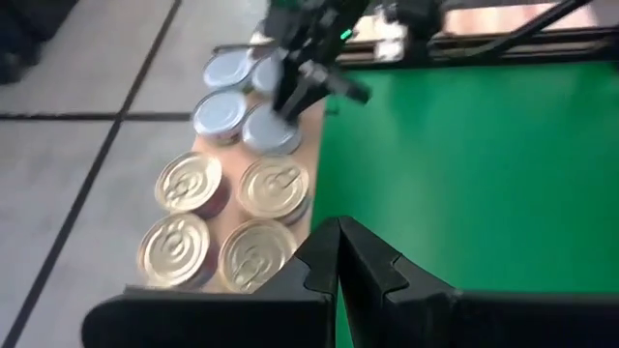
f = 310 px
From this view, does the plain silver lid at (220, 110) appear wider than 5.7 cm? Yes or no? Yes
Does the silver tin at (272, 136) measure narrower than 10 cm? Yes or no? Yes
